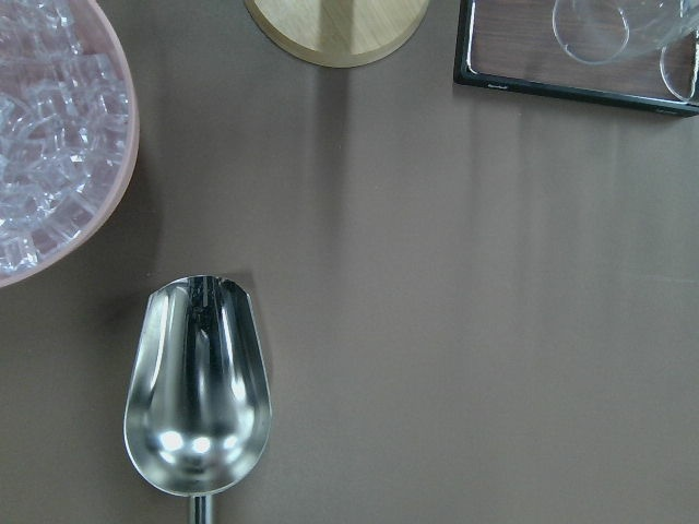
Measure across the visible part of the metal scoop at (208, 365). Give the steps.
Real span ≈ 14.6 cm
Opposite edges: (180, 495), (227, 281)
Span in pixels = √((227 − 180)² + (495 − 281)²) = 219 px
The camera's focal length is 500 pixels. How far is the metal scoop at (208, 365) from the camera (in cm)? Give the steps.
Distance = focal length × real span / span in pixels = 500 × 14.6 / 219 = 33.3 cm
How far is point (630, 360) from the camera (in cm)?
42.3
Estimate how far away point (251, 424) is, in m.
0.353
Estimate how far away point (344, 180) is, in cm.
38.9
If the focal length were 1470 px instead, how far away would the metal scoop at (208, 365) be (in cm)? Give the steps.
Distance = focal length × real span / span in pixels = 1470 × 14.6 / 219 = 98.0 cm
